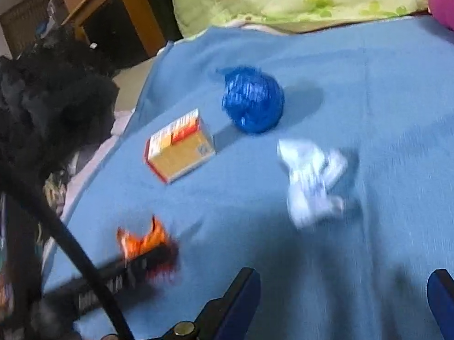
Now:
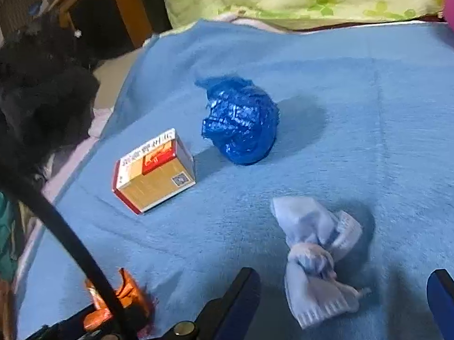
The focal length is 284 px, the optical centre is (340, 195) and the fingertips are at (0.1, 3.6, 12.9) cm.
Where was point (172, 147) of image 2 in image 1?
[196, 123]
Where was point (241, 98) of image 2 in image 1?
[252, 79]
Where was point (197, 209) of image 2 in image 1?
[215, 173]
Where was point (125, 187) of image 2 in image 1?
[156, 157]
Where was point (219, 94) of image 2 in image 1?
[235, 77]
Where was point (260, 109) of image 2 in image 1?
[269, 87]
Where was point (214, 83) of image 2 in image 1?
[230, 71]
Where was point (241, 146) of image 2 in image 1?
[254, 116]
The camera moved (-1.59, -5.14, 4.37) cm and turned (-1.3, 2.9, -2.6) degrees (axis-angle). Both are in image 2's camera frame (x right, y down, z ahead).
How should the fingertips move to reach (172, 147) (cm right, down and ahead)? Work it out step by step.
Match in image 1: (196, 123)
Lens distortion: too large to triangulate
Depth ≈ 22.8 cm
Right of the camera ≈ -15.7 cm
Down from the camera ≈ -4.5 cm
From the fingertips = (right, down, depth) - fingertips = (-15.7, -4.5, 22.8) - (0.1, 3.6, 12.9) = (-15.8, -8.1, 9.9) cm
Between the fingers? no
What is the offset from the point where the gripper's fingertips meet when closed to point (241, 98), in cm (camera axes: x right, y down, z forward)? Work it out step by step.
Match in image 1: (252, 79)
Lens distortion: too large to triangulate
Depth ≈ 22.4 cm
Right of the camera ≈ -8.6 cm
Down from the camera ≈ -8.4 cm
From the fingertips = (right, down, depth) - fingertips = (-8.6, -8.4, 22.4) - (0.1, 3.6, 12.9) = (-8.7, -12.0, 9.5) cm
Between the fingers? no
